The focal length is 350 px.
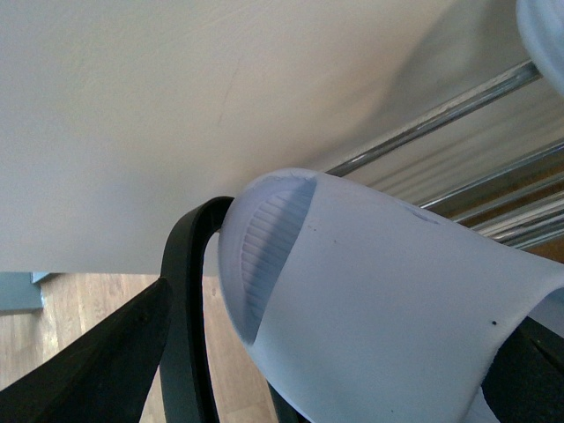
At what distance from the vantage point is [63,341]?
1.004m

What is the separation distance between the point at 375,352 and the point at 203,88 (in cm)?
13.2

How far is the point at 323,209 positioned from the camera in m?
0.133

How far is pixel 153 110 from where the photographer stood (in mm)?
164

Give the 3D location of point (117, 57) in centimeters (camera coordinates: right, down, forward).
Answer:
(-6.3, -6.0, 13.3)

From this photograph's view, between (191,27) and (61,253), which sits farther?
(61,253)

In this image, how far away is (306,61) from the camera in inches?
6.60

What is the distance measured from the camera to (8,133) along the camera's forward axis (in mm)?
147

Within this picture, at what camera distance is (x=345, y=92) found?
201mm

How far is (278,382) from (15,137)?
149mm

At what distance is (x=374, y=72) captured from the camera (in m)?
0.193

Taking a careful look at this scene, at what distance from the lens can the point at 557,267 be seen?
0.281 ft

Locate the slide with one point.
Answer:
(378, 308)

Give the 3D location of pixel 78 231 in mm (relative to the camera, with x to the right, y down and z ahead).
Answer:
(-140, 11, 240)

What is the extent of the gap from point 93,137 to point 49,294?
3.688 feet

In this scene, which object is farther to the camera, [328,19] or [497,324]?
[328,19]

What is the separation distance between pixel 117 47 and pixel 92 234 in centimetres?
16.4

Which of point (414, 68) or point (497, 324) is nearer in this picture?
point (497, 324)
